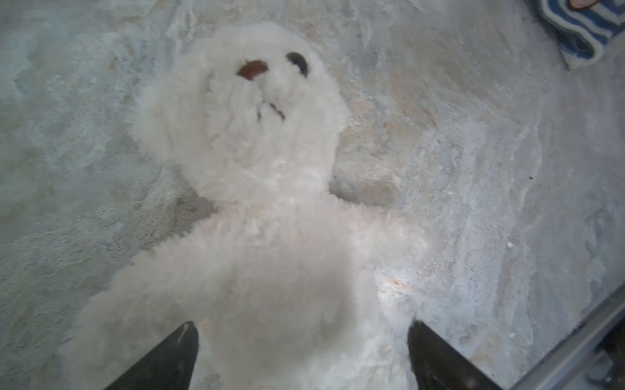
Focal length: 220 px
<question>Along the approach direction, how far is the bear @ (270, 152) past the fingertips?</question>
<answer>5.3 cm.</answer>
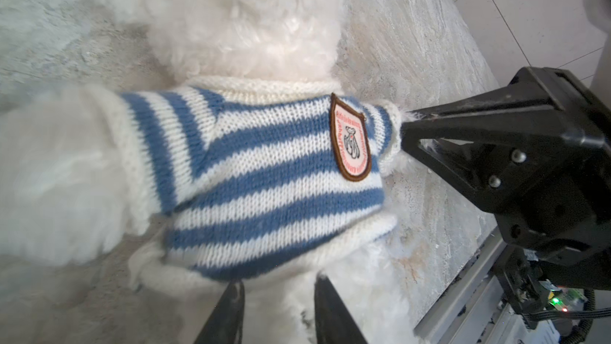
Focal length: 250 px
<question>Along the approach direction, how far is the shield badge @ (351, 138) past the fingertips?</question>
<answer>5.3 cm.</answer>
